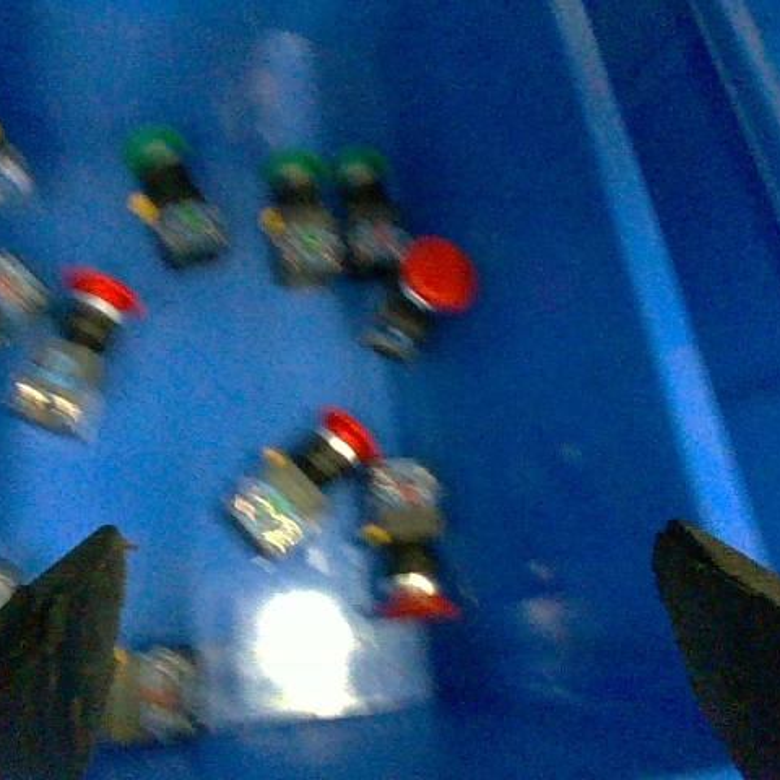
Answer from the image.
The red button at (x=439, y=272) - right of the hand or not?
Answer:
Yes
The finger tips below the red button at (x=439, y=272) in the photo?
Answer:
Yes
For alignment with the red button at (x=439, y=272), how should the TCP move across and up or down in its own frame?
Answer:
Right 2.0 in / down 1.5 in
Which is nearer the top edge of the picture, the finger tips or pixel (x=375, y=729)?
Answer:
The finger tips
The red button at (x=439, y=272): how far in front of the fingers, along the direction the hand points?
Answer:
9.2 in
